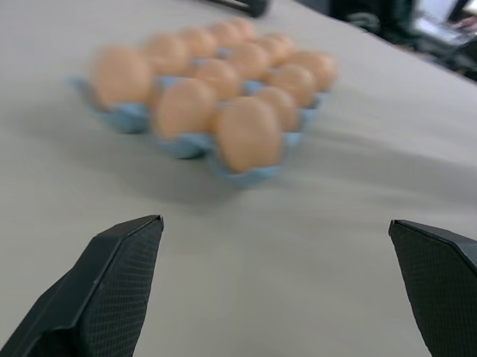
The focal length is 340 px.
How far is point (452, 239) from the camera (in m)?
0.076
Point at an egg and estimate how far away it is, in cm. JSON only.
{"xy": [248, 133], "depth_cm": 18.8}
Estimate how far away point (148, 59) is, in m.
0.220
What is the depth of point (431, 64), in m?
0.654
